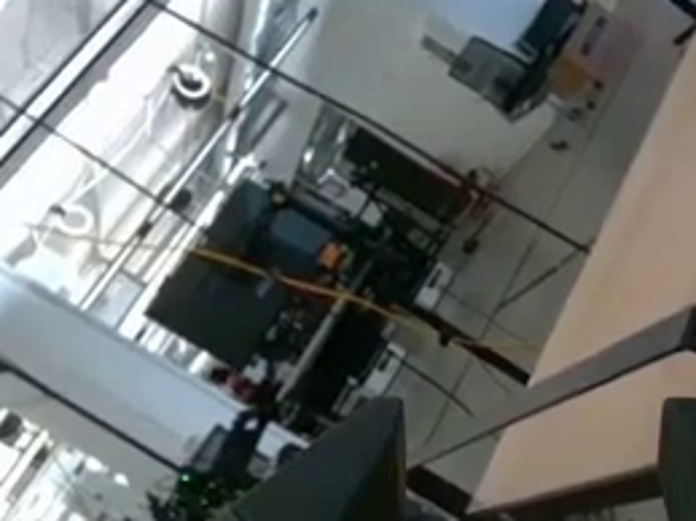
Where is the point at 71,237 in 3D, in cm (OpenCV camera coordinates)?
(-104.4, -8.5, 349.0)

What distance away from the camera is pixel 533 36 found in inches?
155.40

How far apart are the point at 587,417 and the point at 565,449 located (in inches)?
0.52

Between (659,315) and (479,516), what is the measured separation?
115 mm

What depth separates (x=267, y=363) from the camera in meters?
2.810

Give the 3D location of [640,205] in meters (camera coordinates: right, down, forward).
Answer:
(0.130, -0.025, 0.375)

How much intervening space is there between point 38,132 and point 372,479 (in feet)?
11.637

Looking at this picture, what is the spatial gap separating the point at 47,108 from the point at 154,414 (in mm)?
1223

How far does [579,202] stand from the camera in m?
3.946

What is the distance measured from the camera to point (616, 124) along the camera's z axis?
4.045 m

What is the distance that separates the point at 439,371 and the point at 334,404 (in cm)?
64.3

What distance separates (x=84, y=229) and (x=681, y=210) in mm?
3376

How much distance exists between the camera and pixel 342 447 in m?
0.088

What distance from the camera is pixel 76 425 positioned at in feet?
9.879

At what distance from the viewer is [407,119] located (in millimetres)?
3953

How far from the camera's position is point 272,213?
2.810m

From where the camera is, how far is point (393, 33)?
4.050 metres

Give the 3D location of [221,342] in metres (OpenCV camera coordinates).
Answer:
(-0.376, 0.252, 2.726)
